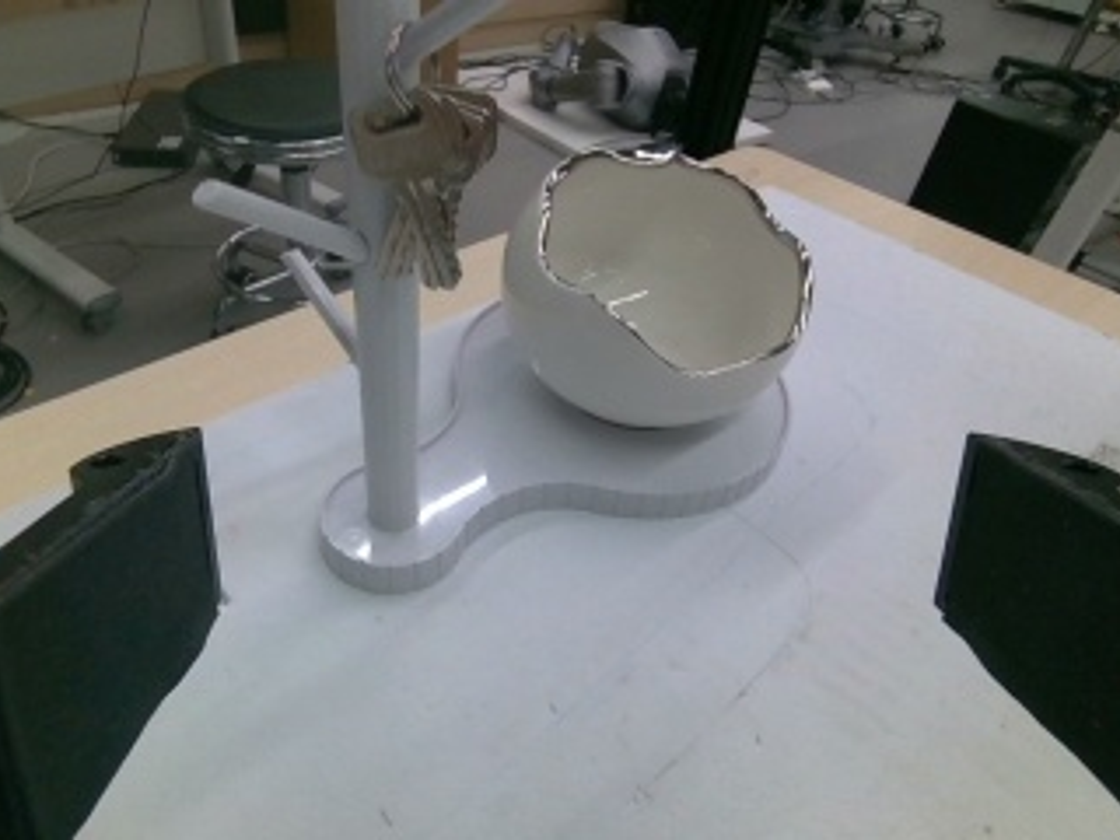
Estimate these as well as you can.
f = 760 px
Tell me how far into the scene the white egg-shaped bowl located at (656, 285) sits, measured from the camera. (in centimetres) About 37.9 centimetres from the camera.
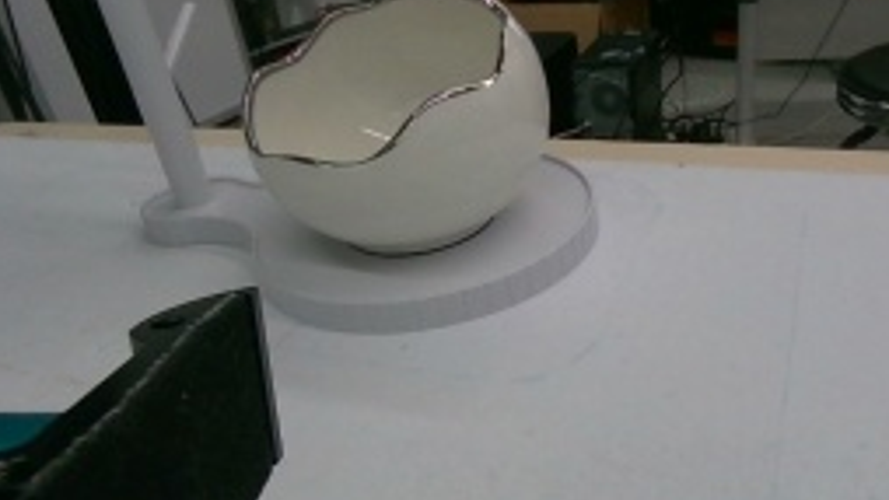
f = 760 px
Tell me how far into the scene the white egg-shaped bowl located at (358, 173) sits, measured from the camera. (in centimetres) About 28.8 centimetres from the camera.
